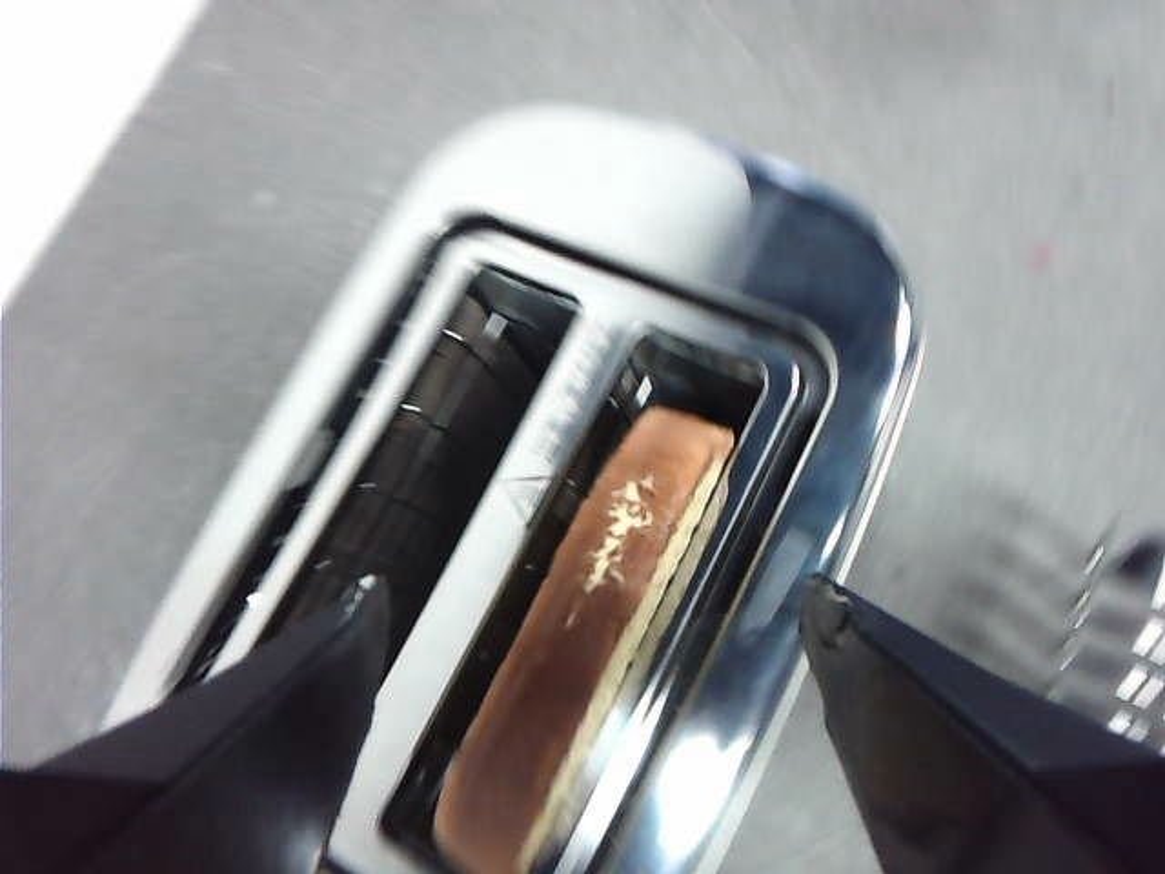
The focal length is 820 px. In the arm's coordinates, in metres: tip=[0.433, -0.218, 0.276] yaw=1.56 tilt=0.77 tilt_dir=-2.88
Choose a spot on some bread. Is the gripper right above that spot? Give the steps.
Bread: at (528, 741)
Going straight down, the gripper lands at: (629, 627)
Offset right in the picture ≈ -0.019 m
Offset up in the picture ≈ -0.019 m
Picture right, in the arm's axes = (cos(yaw), sin(yaw)) = (cos(1.56), sin(1.56)) = (0.011, 1.000)
Picture up, in the arm's axes = (-sin(yaw), cos(yaw)) = (-1.000, 0.011)
Move = offset right × picture right + offset up × picture up = -0.019 × (0.011, 1.000) + (-0.019) × (-1.000, 0.011) = (0.019, -0.019) m
New position = tip + move = (0.433, -0.218) + (0.019, -0.019) = (0.452, -0.237) m
Length of the move = √(0.019² + (-0.019)²) = 0.027 m
Lined up (within 0.02 m)? 0.027 ≥ 0.02, so no
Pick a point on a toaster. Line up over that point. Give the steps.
Toaster: at (579, 268)
Going straight down, the gripper lands at: (629, 627)
Offset right in the picture ≈ -0.020 m
Offset up in the picture ≈ 0.104 m
Picture right, in the arm's axes = (cos(yaw), sin(yaw)) = (cos(1.56), sin(1.56)) = (0.011, 1.000)
Picture up, in the arm's axes = (-sin(yaw), cos(yaw)) = (-1.000, 0.011)
Move = offset right × picture right + offset up × picture up = -0.020 × (0.011, 1.000) + 0.104 × (-1.000, 0.011) = (-0.104, -0.019) m
New position = tip + move = (0.433, -0.218) + (-0.104, -0.019) = (0.329, -0.237) m
Length of the move = √((-0.104)² + (-0.019)²) = 0.106 m
Lined up already (within 0.02 m)? 0.106 ≥ 0.02, so no
